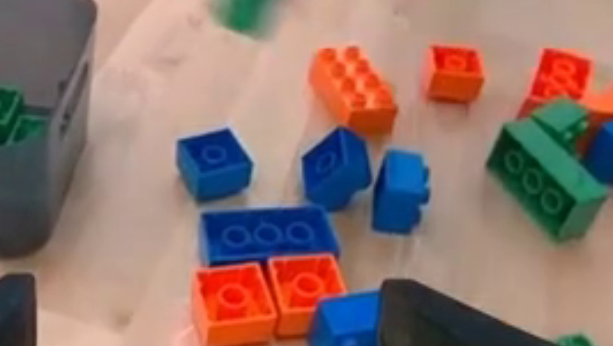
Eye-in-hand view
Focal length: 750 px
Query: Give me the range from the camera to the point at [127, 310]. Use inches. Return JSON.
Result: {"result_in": 13.8}
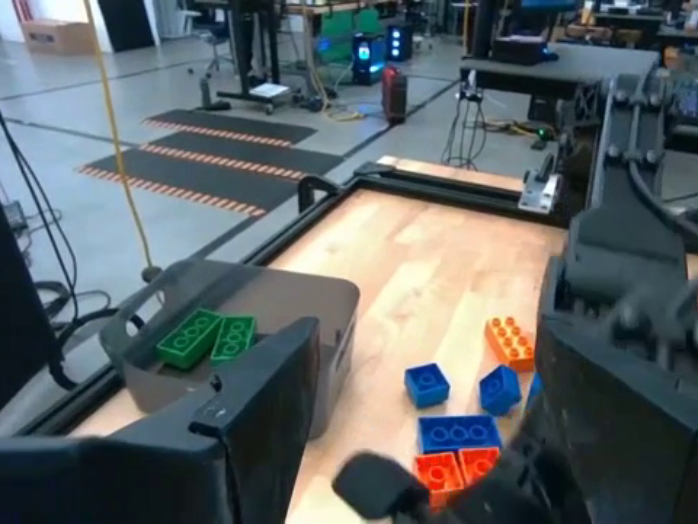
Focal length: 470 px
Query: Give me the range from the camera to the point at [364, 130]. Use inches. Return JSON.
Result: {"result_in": 147.6}
